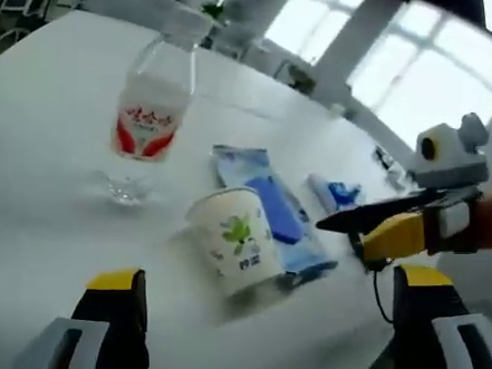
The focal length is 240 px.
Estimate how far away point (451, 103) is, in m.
1.794
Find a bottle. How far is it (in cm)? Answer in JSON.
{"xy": [155, 96], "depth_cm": 14.0}
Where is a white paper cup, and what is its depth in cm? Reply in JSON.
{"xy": [228, 220], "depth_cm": 18.3}
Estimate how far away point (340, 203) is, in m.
0.432
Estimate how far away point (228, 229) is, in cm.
17.9
